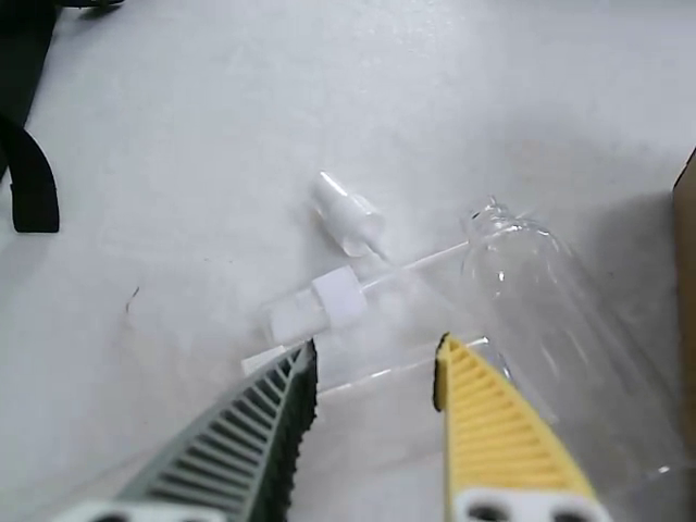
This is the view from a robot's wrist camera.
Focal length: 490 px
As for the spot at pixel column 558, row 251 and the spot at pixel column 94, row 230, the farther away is the spot at pixel column 94, row 230.
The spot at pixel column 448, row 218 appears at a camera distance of 23.3cm.
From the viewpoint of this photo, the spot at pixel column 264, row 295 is 22.1cm away.
